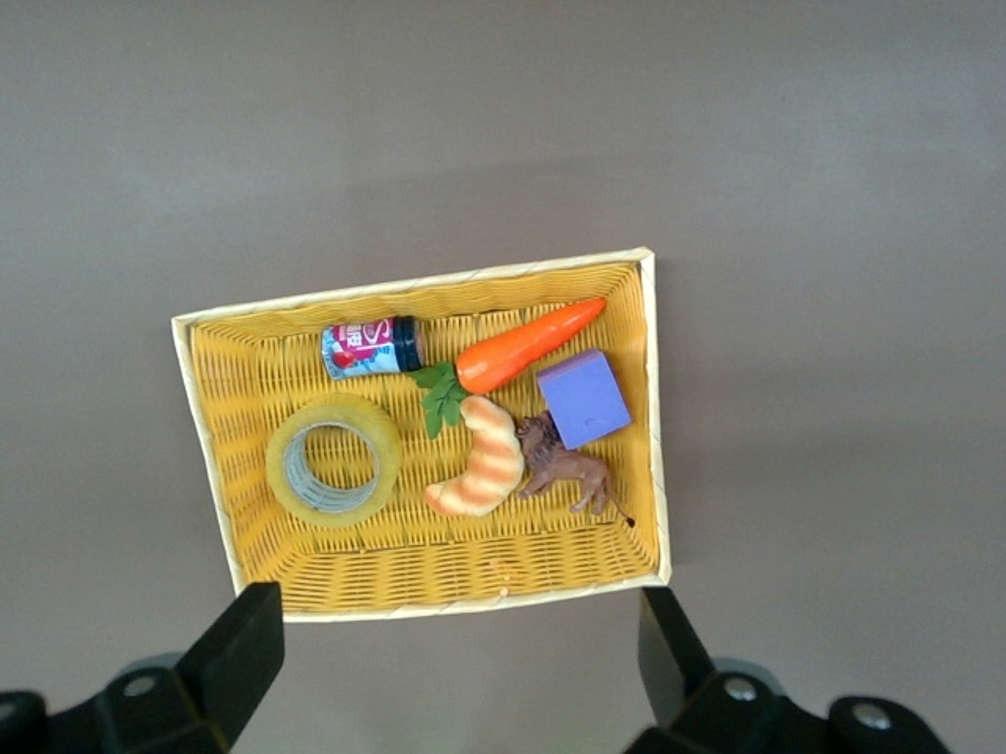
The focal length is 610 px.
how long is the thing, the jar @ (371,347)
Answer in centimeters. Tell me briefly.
The overall length of the jar @ (371,347) works out to 8.0 centimeters.
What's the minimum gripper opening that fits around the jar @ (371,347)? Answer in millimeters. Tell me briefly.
The breadth of the jar @ (371,347) is about 42 millimeters.
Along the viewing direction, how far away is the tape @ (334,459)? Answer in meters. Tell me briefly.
The z-distance from the camera to the tape @ (334,459) is 0.575 meters.
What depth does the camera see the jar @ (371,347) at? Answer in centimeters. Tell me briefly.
Along the camera's viewing axis, the jar @ (371,347) is 50.4 centimeters out.
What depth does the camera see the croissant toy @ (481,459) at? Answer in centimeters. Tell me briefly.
The distance from the camera to the croissant toy @ (481,459) is 54.4 centimeters.
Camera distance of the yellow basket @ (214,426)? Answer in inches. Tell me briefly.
The yellow basket @ (214,426) lies at roughly 20.4 inches from the camera.
